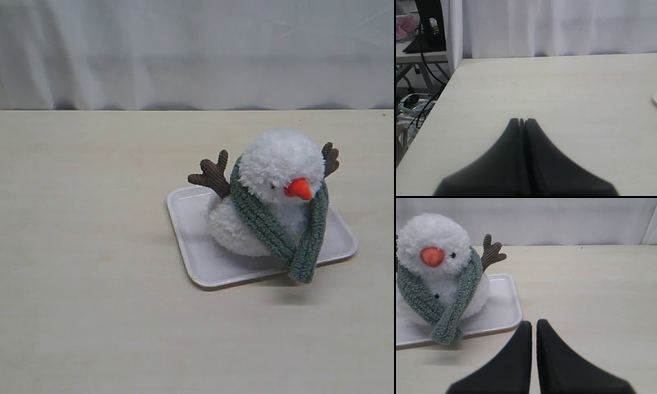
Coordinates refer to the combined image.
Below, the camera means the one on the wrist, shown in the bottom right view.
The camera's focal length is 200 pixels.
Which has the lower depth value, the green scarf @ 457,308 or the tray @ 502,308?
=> the green scarf
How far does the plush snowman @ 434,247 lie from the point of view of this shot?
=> 28.5 cm
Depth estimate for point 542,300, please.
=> 44.7 cm
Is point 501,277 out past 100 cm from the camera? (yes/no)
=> no
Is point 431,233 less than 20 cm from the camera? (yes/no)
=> no
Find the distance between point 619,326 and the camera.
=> 38.1 cm
